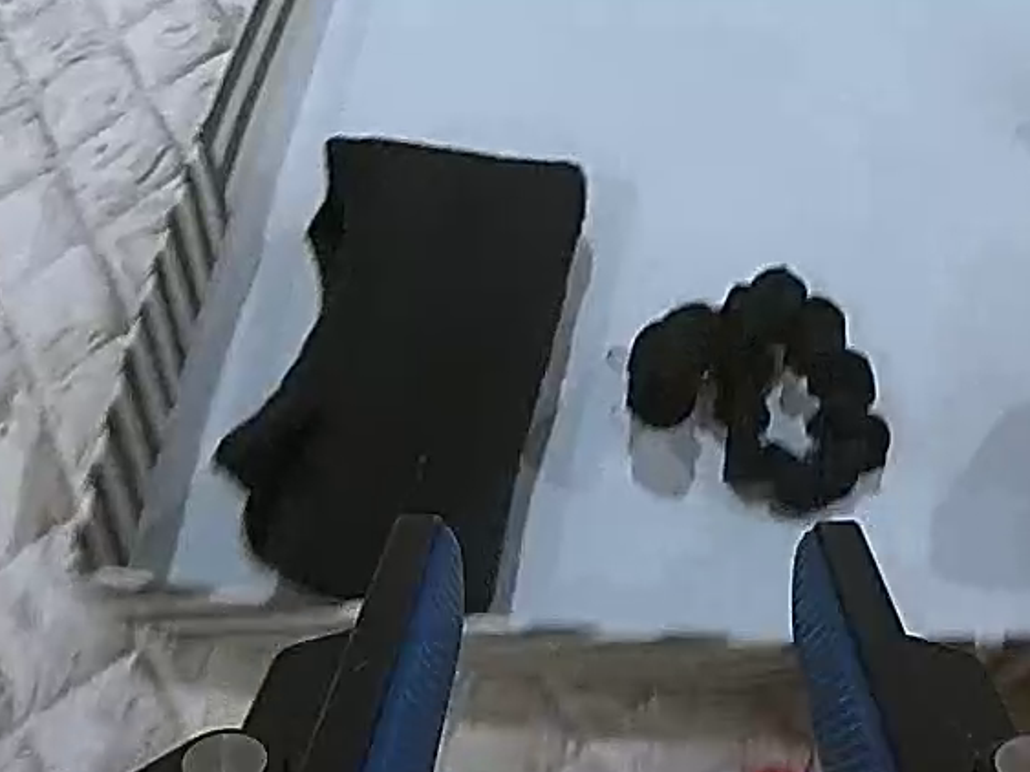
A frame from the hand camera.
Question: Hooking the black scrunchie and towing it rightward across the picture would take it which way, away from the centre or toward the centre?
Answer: away from the centre

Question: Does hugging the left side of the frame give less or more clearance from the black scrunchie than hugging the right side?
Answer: more

